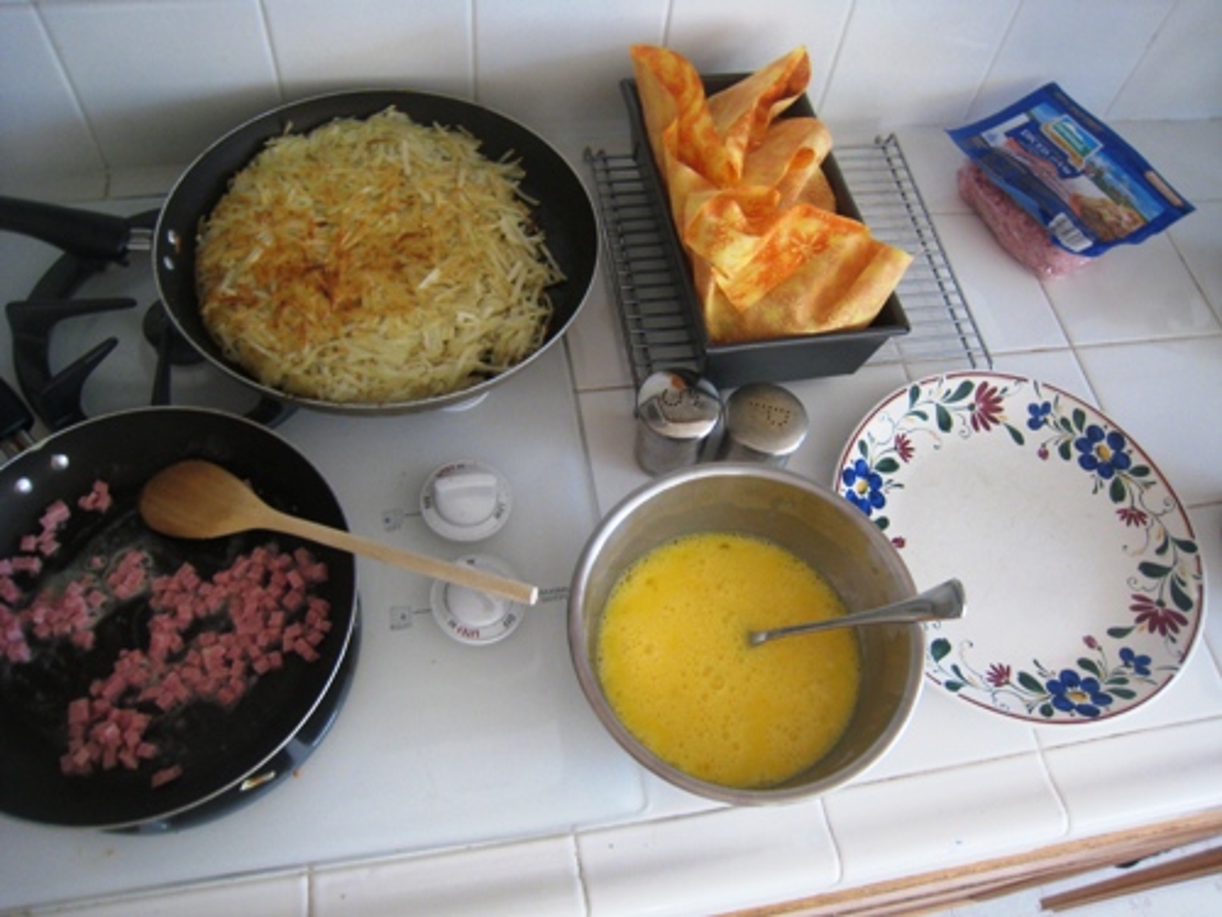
(1) The metal mixing bowl at column 807, row 541 — depth?
Solution: 83.1cm
(2) The blue plastic package at column 1071, row 172 — depth?
Solution: 102.3cm
(3) The salt shaker at column 673, row 419 — depth?
Solution: 83.3cm
(4) The wooden spoon at column 243, row 509 — depth?
Solution: 79.4cm
(5) The decorative floral plate at column 1032, row 544 — depth?
Solution: 92.3cm
